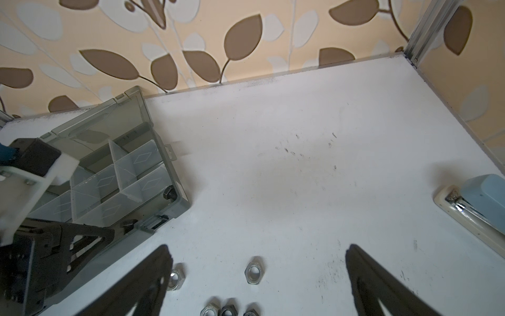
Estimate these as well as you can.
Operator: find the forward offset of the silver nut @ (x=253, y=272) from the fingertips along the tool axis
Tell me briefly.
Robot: Close to 9.5 centimeters.
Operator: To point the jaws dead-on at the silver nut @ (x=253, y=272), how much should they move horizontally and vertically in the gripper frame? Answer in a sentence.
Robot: Move 0.6 centimeters to the left and 16.8 centimeters down to align with the silver nut @ (x=253, y=272).
